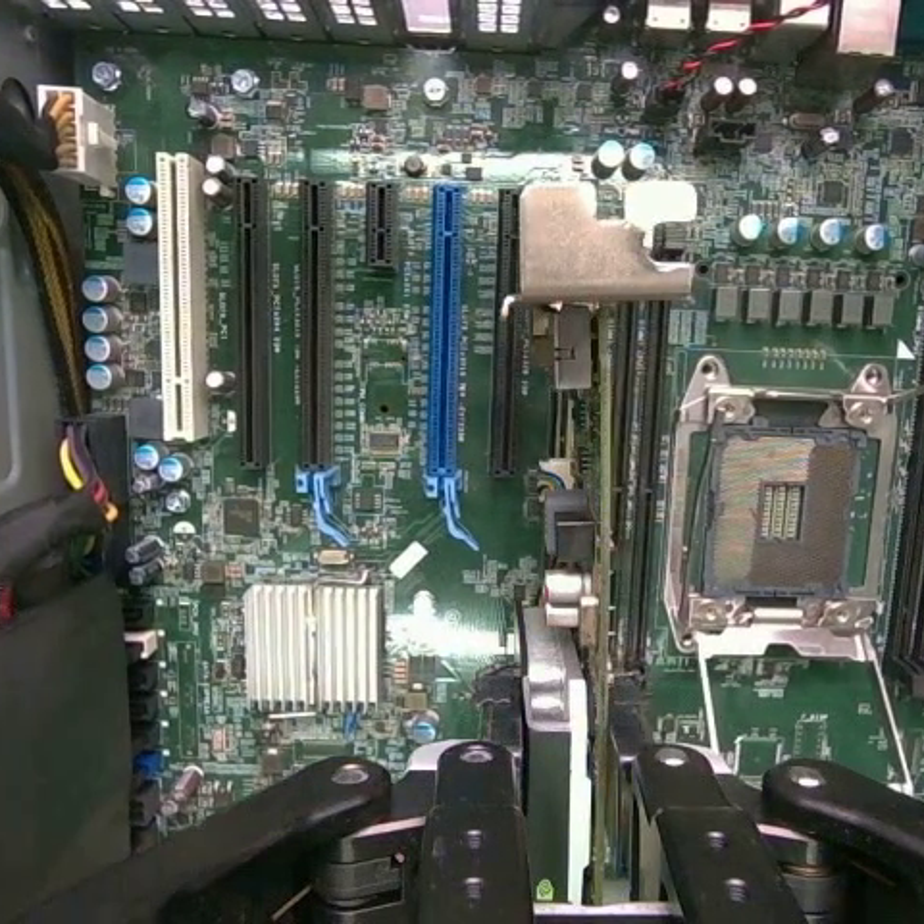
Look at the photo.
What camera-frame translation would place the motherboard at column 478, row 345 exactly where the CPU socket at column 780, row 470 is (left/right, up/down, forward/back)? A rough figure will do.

right: 10 centimeters, then down: 4 centimeters, then forward: 1 centimeter

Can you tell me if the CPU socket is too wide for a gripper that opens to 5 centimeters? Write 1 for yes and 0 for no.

1

